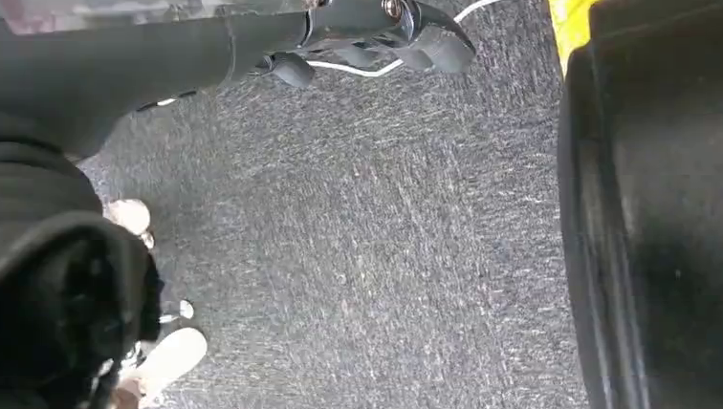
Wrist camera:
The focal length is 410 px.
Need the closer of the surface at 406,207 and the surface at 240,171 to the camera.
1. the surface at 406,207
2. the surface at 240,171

1. the surface at 406,207

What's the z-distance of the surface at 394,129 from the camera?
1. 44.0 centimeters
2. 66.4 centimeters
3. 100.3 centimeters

2. 66.4 centimeters

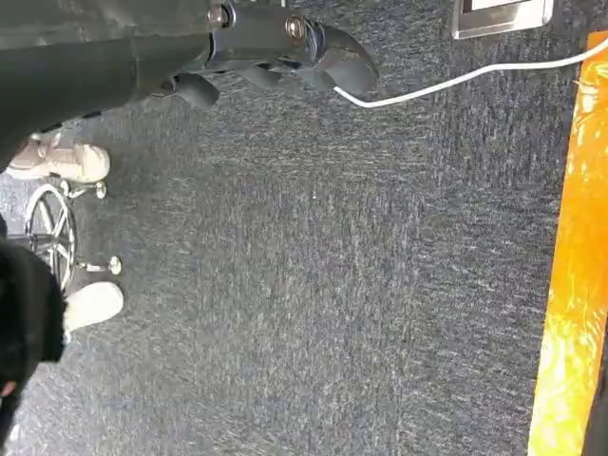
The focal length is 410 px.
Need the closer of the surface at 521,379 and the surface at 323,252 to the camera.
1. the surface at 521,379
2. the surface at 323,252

1. the surface at 521,379

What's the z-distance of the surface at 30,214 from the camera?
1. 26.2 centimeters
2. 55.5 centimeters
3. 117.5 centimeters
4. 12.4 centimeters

3. 117.5 centimeters

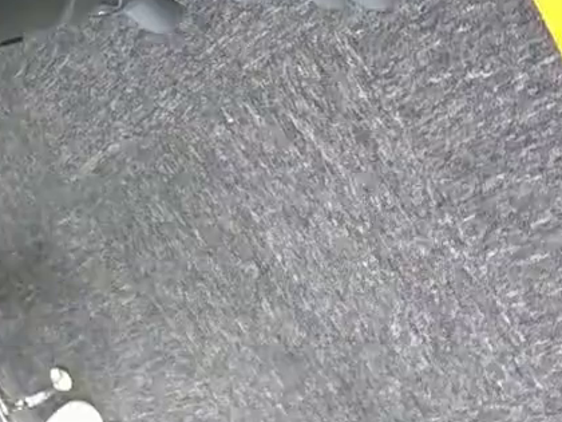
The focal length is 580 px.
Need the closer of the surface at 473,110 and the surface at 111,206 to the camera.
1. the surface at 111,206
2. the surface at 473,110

2. the surface at 473,110

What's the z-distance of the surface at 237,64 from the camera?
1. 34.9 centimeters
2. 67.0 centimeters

2. 67.0 centimeters

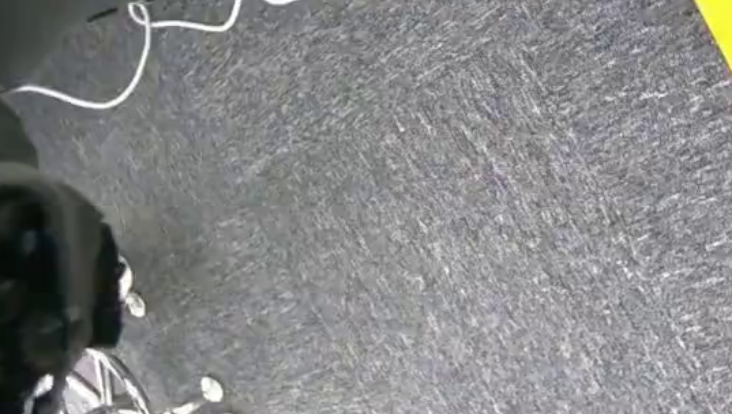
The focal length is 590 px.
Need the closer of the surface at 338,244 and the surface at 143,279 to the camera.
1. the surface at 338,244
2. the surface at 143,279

1. the surface at 338,244

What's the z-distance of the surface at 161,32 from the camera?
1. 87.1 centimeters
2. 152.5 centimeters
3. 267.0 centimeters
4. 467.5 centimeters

1. 87.1 centimeters

